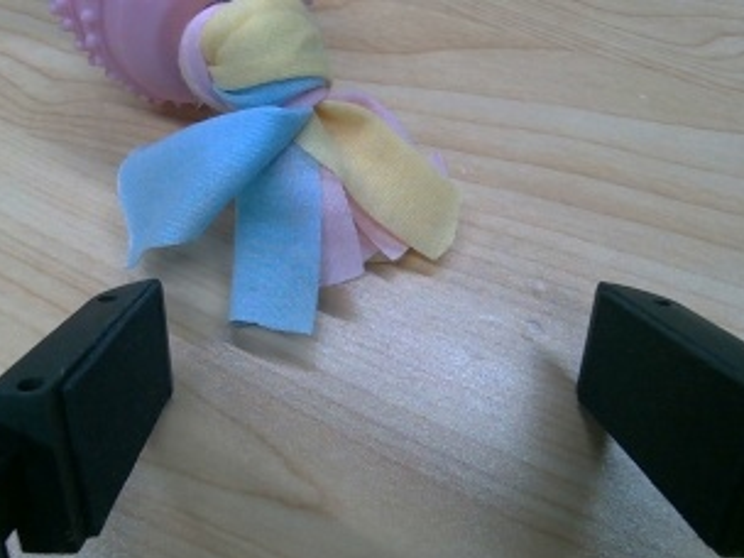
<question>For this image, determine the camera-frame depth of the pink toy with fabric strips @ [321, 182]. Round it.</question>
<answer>Approx. 0.10 meters.</answer>
